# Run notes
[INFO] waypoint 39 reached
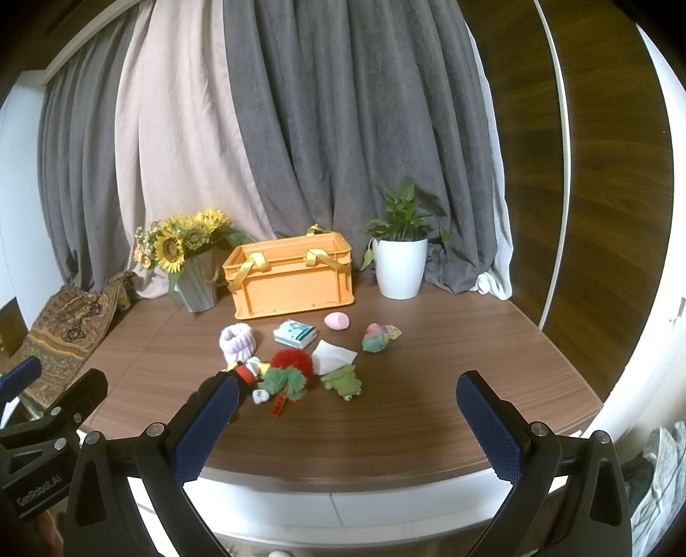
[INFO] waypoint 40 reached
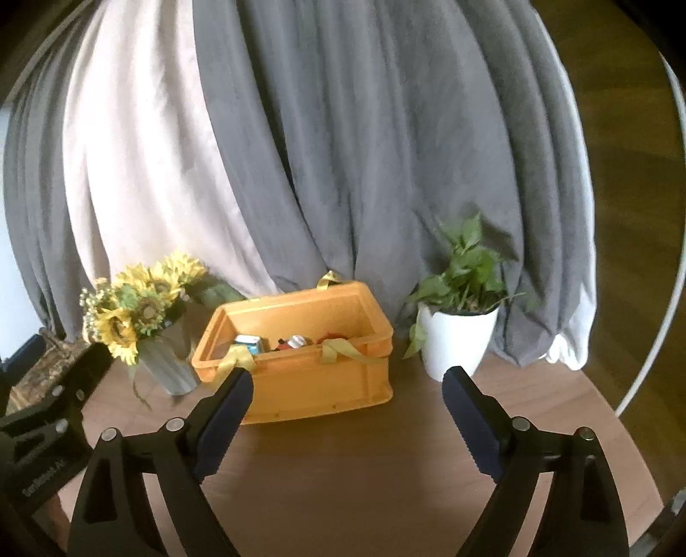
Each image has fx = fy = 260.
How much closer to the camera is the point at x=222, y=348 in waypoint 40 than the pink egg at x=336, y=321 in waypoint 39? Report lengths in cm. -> 12.2 cm.
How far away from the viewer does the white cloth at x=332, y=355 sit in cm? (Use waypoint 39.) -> 46.7 cm.
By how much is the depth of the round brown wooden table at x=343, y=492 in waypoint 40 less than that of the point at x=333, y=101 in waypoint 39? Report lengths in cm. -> 30.0 cm.
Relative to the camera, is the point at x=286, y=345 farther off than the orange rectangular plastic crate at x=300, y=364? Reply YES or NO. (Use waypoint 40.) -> YES.
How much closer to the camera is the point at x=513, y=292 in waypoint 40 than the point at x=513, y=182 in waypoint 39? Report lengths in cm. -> 6.7 cm.
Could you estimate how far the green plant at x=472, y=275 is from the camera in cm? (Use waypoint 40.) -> 34.0 cm.
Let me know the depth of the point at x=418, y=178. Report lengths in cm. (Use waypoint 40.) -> 45.6 cm.
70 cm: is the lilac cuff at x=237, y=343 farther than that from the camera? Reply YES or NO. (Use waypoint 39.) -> NO.
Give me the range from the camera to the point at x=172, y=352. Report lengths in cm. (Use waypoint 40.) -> 39.0 cm.
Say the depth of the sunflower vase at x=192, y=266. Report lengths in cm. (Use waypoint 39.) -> 58.0 cm.
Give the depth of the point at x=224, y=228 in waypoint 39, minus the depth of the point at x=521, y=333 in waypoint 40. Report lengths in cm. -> 27.7 cm.
